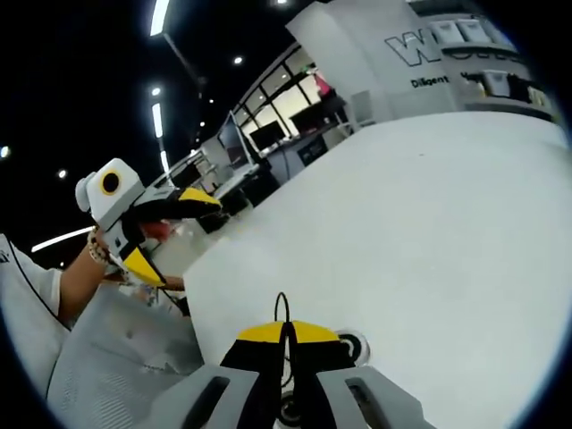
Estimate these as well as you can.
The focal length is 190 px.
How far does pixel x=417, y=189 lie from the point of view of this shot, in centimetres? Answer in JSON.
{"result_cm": 27.1}

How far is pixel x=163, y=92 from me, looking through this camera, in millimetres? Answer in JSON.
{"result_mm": 1807}

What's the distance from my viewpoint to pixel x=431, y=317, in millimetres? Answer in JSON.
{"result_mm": 118}

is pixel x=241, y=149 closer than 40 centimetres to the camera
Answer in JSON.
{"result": false}

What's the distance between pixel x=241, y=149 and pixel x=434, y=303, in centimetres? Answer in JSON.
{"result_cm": 72.8}

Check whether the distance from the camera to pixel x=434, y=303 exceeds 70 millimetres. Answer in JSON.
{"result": true}

